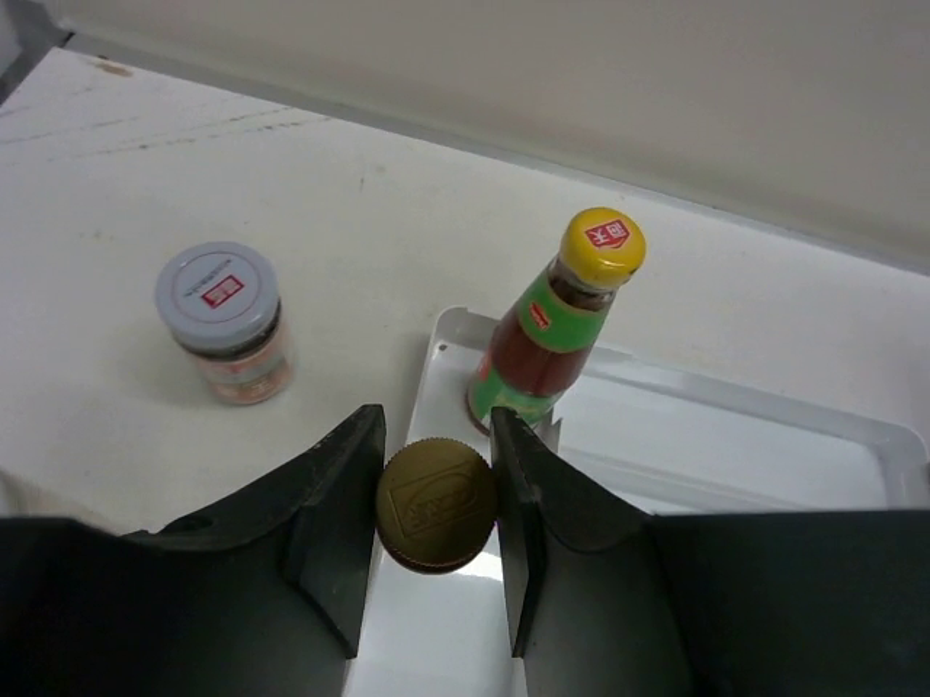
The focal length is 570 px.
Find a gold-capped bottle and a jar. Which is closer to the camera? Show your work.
Gold-capped bottle: pixel (433, 503), depth: about 12.4 cm
Jar: pixel (223, 321), depth: about 29.0 cm
Comparison: 12.4 < 29.0
Closer: gold-capped bottle
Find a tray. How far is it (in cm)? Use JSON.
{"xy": [727, 452], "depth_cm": 40.3}
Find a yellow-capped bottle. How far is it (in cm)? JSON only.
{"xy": [551, 327], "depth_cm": 25.8}
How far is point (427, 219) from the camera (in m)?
0.459
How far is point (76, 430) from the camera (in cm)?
34.6
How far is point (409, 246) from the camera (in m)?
0.445
